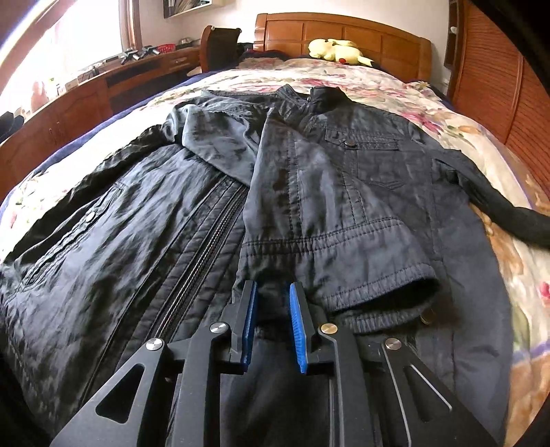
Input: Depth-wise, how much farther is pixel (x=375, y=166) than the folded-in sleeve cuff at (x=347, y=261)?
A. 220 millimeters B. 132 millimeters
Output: B.
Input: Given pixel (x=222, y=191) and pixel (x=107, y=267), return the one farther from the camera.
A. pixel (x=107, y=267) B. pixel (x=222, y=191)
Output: B.
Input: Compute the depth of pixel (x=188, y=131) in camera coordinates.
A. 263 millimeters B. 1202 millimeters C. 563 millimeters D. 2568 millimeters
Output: A.
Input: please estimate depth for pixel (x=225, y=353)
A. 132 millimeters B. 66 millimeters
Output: B.
